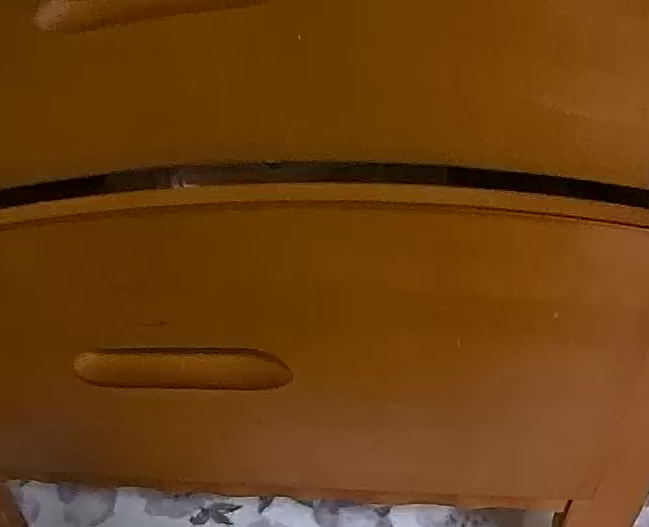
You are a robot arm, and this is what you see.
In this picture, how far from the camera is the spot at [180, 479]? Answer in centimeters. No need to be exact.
31
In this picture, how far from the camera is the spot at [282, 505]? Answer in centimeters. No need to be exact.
42
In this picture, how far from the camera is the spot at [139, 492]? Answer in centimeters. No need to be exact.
44
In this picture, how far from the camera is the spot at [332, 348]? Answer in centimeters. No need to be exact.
25
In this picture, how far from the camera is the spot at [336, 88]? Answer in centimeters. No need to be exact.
22
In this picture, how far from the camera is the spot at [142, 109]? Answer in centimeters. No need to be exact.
24
